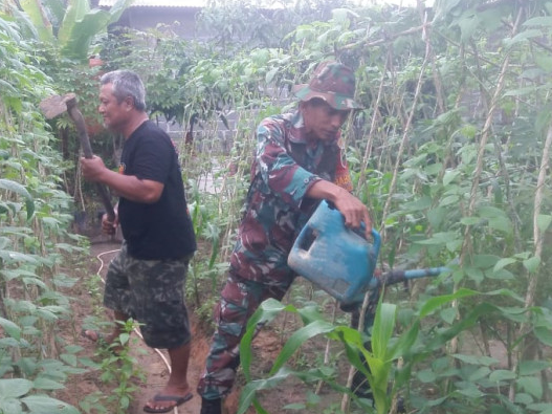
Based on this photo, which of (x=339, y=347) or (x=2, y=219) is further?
(x=339, y=347)

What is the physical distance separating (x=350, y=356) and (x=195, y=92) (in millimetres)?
4676

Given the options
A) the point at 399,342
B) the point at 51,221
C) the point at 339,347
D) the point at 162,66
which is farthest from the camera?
the point at 162,66

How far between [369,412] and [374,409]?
5 centimetres

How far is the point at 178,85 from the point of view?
8546mm

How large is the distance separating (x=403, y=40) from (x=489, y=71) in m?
0.54

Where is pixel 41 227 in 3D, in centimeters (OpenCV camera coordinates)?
(-117, 10, 323)

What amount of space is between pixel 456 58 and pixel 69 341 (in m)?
2.98

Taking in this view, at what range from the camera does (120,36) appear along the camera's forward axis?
32.5 feet

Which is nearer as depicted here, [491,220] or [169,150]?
[491,220]

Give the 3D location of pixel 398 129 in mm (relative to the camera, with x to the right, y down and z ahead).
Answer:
(930, -589, 5058)

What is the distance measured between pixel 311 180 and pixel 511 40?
0.95m

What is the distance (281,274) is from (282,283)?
0.21 ft

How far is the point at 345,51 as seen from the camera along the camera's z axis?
127 inches

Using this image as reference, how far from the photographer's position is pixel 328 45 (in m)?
3.50

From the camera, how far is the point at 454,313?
2063 millimetres

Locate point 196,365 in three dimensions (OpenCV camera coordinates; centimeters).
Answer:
(-55, 109, 447)

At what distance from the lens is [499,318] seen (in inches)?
96.2

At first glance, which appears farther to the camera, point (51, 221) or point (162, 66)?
point (162, 66)

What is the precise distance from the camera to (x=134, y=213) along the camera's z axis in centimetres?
334

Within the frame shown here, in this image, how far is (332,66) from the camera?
2.91 metres

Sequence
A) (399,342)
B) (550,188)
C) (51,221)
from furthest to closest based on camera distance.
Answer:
(51,221) > (550,188) > (399,342)

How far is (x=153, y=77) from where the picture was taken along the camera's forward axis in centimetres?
864
